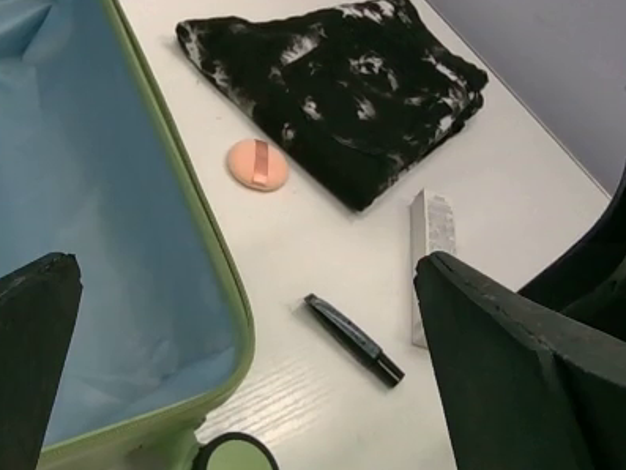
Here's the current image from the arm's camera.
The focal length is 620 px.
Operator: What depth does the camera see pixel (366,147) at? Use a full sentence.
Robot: In camera coordinates, pixel (366,147) has a depth of 23.9 inches.
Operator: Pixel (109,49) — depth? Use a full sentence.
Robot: The z-distance from the camera to pixel (109,49) is 17.9 inches.
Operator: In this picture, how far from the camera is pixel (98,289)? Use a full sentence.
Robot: The depth of pixel (98,289) is 17.2 inches.
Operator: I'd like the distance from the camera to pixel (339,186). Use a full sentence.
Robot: The depth of pixel (339,186) is 23.4 inches.
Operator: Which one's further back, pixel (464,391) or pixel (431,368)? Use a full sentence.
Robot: Between pixel (464,391) and pixel (431,368), the greater distance from the camera belongs to pixel (431,368).
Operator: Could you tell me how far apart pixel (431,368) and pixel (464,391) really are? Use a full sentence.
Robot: The Euclidean distance from pixel (431,368) to pixel (464,391) measures 16.9 inches.
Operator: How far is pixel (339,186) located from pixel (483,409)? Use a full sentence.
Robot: The real-world distance between pixel (339,186) and pixel (483,409) is approximately 19.4 inches.
